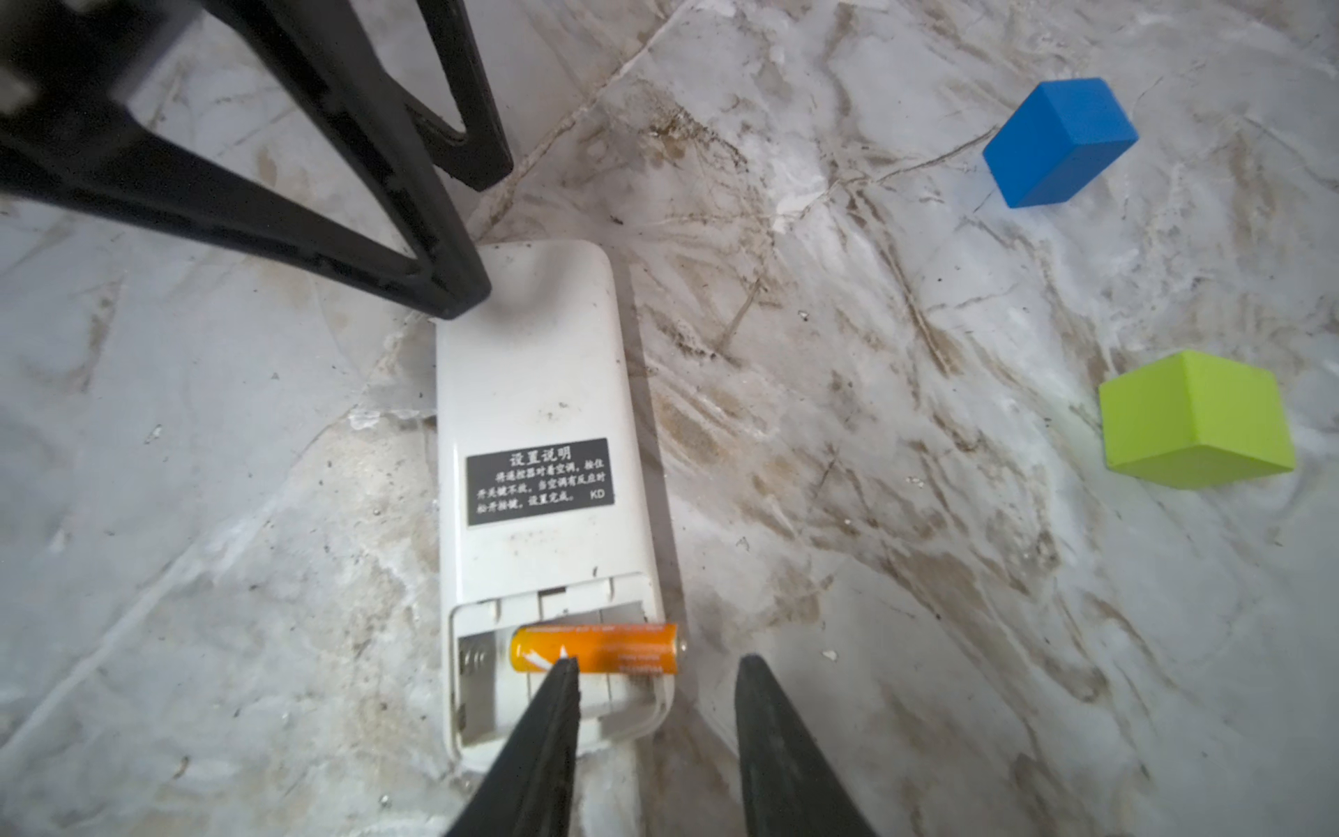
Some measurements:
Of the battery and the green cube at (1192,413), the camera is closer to the battery.
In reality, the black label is 0.6 inches wide.
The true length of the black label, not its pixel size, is 1.4 inches.
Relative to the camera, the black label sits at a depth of 4.9 inches.
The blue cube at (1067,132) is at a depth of 6.7 inches.
